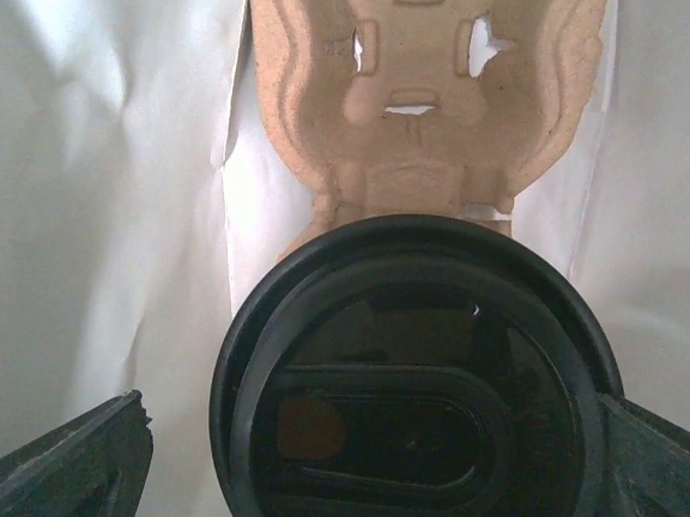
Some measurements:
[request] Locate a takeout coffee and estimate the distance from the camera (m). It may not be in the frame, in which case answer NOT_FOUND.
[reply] column 417, row 385, 0.10 m
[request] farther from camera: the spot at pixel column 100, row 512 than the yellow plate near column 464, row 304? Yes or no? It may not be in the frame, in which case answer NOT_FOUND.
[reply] NOT_FOUND
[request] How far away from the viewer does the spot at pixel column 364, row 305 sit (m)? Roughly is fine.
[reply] approximately 0.11 m
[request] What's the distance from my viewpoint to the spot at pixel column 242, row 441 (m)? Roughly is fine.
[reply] approximately 0.11 m
